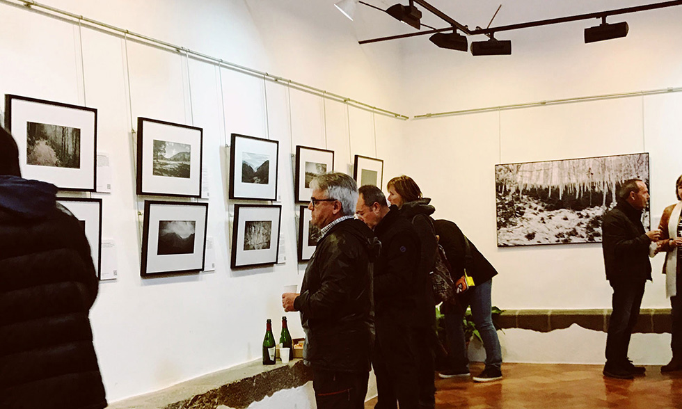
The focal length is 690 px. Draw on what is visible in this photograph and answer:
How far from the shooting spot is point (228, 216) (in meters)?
4.98

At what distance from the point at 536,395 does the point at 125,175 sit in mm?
3786

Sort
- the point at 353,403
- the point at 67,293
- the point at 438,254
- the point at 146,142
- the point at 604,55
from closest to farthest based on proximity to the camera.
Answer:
the point at 67,293 → the point at 353,403 → the point at 146,142 → the point at 438,254 → the point at 604,55

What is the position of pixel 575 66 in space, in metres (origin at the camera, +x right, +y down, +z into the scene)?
(2.56, -1.51, 7.50)

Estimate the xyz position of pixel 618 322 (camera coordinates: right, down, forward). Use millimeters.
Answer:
(2465, 1048, 6109)

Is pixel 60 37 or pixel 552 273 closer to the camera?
pixel 60 37

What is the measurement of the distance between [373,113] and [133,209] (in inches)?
146

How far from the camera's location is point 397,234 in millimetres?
4047

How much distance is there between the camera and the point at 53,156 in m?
3.59

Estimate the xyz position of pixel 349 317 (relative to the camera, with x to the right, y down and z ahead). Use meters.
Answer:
(0.04, 0.53, 3.23)

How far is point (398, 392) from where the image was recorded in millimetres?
4074

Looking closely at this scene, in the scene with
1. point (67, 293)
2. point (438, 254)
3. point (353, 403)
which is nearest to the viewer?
point (67, 293)

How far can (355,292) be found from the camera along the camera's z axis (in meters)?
3.23

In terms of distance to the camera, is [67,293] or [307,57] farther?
[307,57]

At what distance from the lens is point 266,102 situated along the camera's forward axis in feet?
18.1

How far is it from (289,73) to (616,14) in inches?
145

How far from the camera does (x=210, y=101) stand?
487cm

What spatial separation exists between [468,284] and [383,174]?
1.94m

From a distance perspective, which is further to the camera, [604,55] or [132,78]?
[604,55]

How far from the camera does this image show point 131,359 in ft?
13.3

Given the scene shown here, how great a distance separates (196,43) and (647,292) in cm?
512

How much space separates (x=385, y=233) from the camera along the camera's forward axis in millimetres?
4094

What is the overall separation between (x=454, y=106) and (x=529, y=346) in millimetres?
2816
